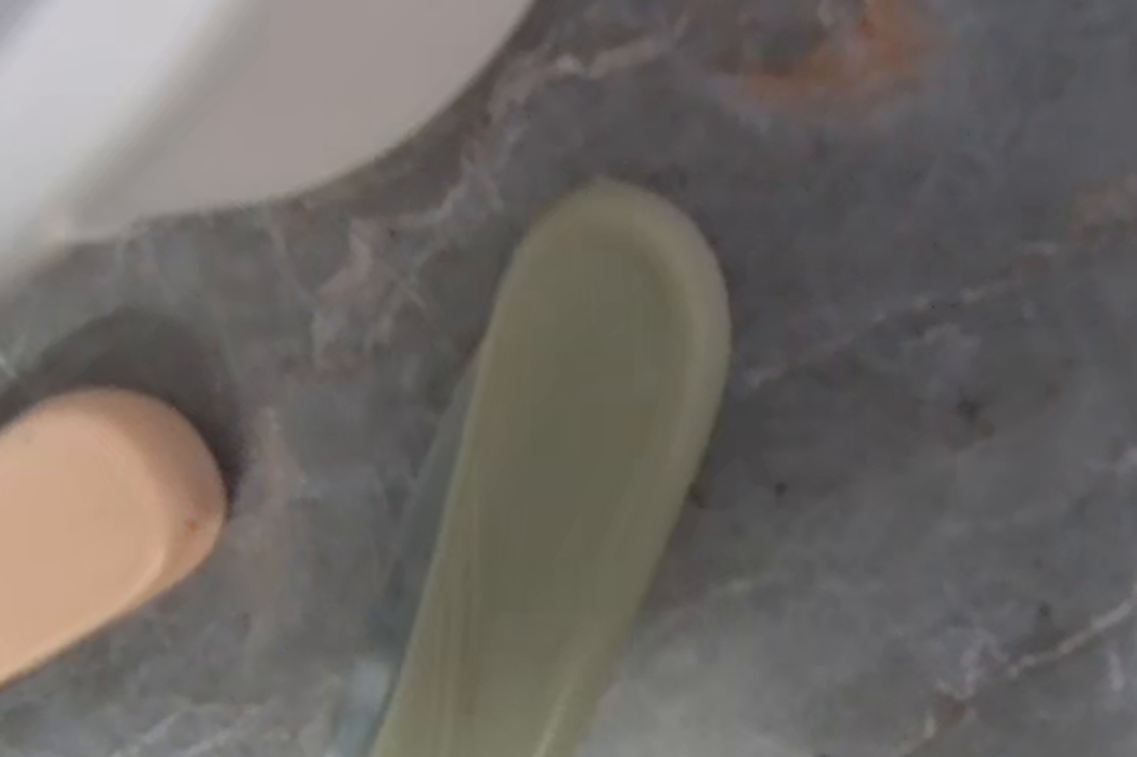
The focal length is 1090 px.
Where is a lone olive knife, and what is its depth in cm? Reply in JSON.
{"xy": [512, 656], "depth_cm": 11.5}
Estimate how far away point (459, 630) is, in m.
0.116
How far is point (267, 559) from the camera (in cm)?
12.1
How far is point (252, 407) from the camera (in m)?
0.117
